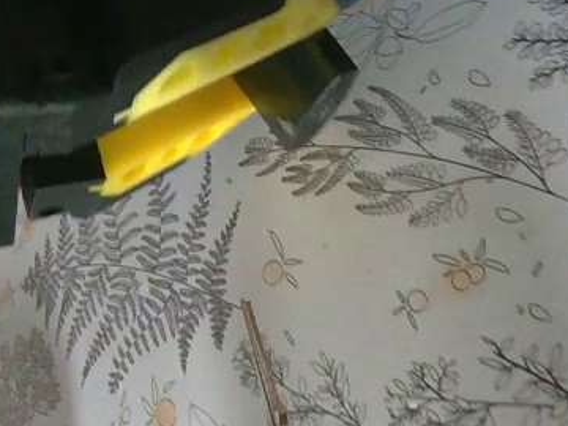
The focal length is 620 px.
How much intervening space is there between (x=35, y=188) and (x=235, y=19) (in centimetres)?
5.9

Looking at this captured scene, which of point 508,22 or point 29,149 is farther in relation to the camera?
point 508,22

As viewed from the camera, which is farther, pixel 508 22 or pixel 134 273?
pixel 134 273

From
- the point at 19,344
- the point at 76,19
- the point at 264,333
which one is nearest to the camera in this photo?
the point at 76,19

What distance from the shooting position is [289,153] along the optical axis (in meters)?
0.198

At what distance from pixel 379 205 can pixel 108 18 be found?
0.297 feet

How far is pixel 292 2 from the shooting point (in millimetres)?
126

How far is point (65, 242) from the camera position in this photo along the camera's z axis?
288mm

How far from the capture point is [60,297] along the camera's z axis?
11.00 inches

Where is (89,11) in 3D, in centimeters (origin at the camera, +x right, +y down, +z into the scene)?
(-3.3, -3.4, 10.6)

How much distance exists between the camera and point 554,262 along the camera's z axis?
13.3 cm

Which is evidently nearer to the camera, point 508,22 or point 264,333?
point 508,22

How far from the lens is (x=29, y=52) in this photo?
0.100 metres

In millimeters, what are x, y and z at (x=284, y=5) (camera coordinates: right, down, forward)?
(0, -41, 125)

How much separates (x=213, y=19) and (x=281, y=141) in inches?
3.61

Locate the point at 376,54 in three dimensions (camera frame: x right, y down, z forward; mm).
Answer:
(27, -46, 182)

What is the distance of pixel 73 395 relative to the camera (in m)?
0.256

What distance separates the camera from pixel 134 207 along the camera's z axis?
0.253 m

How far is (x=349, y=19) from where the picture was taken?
0.192 m

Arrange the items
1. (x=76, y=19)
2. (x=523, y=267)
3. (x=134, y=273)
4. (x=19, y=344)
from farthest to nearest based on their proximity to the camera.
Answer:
(x=19, y=344) → (x=134, y=273) → (x=523, y=267) → (x=76, y=19)

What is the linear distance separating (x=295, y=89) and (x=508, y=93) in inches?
2.03

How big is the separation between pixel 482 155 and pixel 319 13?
0.170 feet
